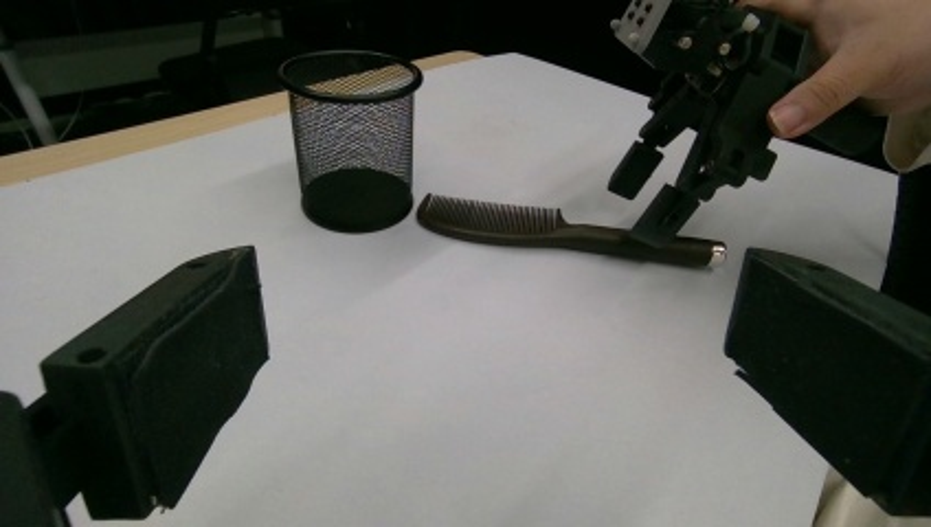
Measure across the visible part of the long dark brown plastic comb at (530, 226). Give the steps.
True size ≈ 22.0 cm
Endpoints: (417, 213), (725, 250)
Size in pixels = √((725 - 417)² + (250 - 213)²) = 310 px
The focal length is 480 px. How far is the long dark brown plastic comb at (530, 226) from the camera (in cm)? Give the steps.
Distance from the camera = focal length × true size / size in pixels = 480 × 22.0 / 310 = 34.1 cm
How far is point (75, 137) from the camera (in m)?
1.599
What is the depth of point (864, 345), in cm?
6.6
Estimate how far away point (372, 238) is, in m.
0.334
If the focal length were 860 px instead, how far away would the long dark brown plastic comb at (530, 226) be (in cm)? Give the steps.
Distance from the camera = focal length × true size / size in pixels = 860 × 22.0 / 310 = 61.0 cm
